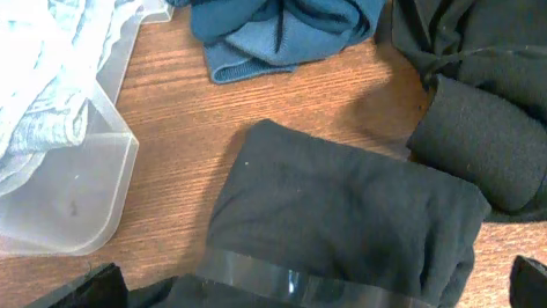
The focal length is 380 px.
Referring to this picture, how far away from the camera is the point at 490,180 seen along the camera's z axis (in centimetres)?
15.3

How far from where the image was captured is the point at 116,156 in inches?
8.97

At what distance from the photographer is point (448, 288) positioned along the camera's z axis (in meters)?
0.146

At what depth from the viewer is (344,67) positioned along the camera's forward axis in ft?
0.761

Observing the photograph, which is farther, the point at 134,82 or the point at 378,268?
the point at 134,82

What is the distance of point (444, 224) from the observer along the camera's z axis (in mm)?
147

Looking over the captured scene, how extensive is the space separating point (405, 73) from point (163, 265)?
173 millimetres

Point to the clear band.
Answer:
(318, 286)

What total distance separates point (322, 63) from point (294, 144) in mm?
82

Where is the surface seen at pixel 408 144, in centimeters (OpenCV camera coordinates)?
(6.2, -0.5, 16.8)

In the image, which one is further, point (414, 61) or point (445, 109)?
point (414, 61)

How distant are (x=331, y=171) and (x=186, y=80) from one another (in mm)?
129

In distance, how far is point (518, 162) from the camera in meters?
0.147

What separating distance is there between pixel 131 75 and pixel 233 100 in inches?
3.05

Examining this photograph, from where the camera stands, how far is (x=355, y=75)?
0.746ft

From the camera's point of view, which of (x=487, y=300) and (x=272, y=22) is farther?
(x=272, y=22)

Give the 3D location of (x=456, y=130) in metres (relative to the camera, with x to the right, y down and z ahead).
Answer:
(0.077, -0.010, 0.152)

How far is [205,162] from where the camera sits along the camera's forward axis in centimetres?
21.7
